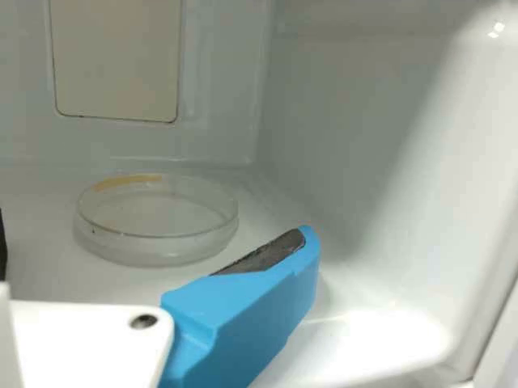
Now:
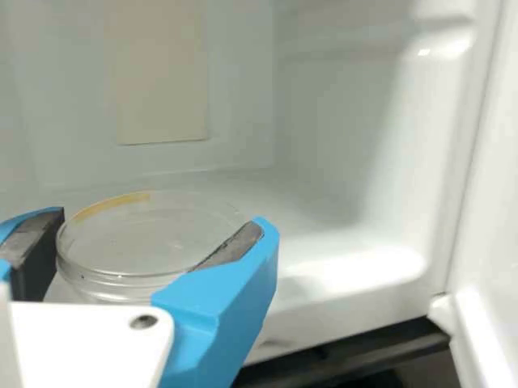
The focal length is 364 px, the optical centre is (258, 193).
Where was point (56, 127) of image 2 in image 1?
out of view
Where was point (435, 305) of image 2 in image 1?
out of view
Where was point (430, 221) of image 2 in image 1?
[471, 288]
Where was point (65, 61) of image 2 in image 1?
out of view
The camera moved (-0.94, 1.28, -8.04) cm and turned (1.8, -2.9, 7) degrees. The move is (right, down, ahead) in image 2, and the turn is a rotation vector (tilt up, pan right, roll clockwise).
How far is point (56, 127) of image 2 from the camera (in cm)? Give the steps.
Match in image 1: out of view, so can't triangulate
Depth ~ 37.0 cm
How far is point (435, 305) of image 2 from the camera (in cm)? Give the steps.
Match in image 1: out of view, so can't triangulate
Depth ~ 22.8 cm
